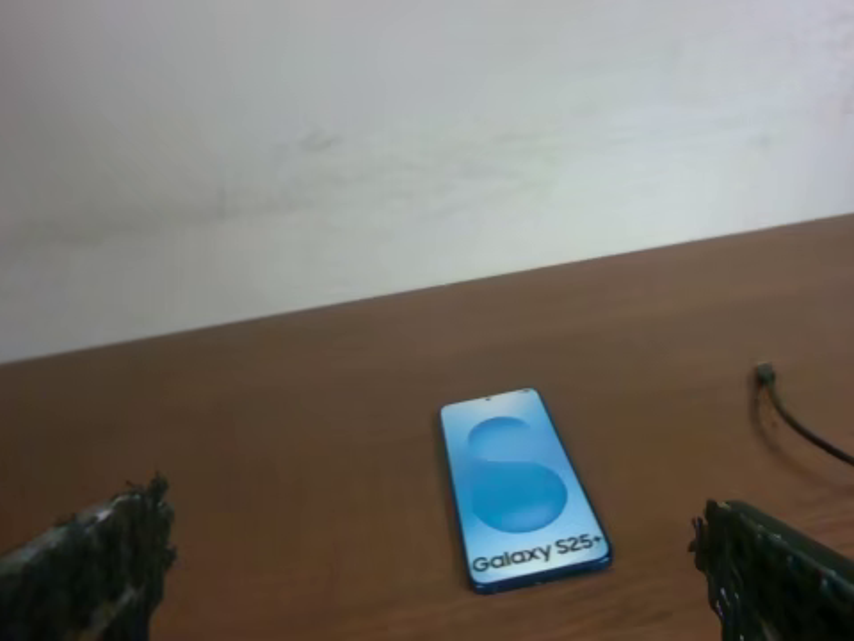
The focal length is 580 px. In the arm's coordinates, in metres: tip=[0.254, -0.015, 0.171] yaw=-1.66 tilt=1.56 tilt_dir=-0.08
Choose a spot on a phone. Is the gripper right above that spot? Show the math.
Phone: at (534, 535)
Where the gripper would land: below the picture
Error right in the picture ≈ 0.022 m
Error up in the picture ≈ 0.161 m
Picture right, in the arm's axes = (cos(yaw), sin(yaw)) = (cos(-1.66), sin(-1.66)) = (-0.089, -0.996)
Picture up, in the arm's axes = (-sin(yaw), cos(yaw)) = (0.996, -0.089)
Move = error right * picture right + error up * picture up = 0.022 * (-0.089, -0.996) + 0.161 * (0.996, -0.089) = (0.158, -0.036) m
Target = tip + move = (0.254, -0.015) + (0.158, -0.036) = (0.412, -0.051) m
Length of the move = sqrt(0.158^2 + (-0.036)^2) = 0.162 m
Lined up (within 0.02 m)? 0.162 >= 0.02, so no
